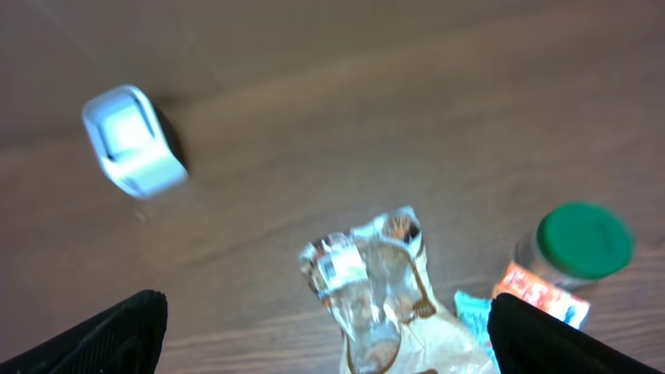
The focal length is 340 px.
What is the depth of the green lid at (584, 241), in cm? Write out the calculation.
Actual span ≈ 6.6 cm
Opposite edges: (557, 269), (612, 214)
Span in the image = √((612 − 557)² + (269 − 214)²) = 78 px
Distance from the camera = focal length × actual span / span in the image = 340 × 6.6 / 78 = 28.8 cm
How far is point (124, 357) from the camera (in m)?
0.079
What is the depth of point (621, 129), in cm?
40.1
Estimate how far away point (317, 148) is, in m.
0.471
